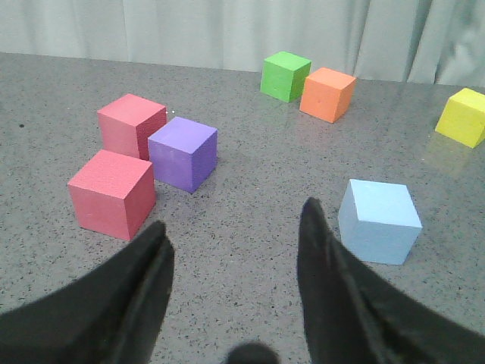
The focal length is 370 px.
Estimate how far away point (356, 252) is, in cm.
37.8
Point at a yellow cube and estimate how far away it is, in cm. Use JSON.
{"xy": [462, 120], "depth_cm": 56.3}
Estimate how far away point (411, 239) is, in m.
0.358
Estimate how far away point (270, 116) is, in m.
0.603
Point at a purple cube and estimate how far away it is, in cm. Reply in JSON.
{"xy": [183, 148], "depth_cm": 41.6}
